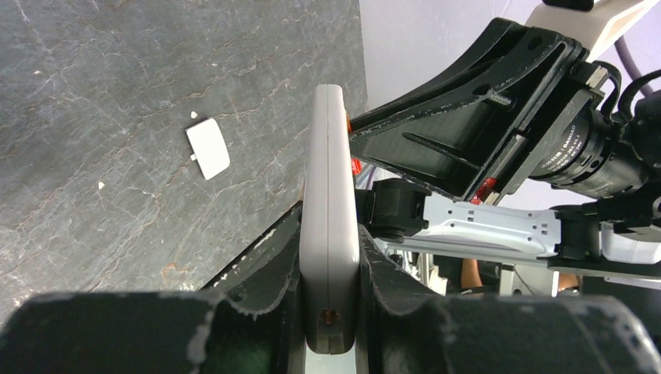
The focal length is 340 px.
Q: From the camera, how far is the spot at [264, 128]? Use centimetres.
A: Approx. 38.6 centimeters
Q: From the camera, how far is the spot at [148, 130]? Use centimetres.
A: Approx. 25.3 centimeters
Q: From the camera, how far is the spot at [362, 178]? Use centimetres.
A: Approx. 68.6 centimeters
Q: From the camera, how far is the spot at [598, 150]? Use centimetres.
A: Approx. 20.7 centimeters
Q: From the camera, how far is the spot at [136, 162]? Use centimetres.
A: Approx. 24.6 centimeters
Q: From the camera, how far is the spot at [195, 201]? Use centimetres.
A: Approx. 29.8 centimeters
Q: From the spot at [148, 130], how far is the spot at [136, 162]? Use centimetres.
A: Approx. 2.6 centimeters
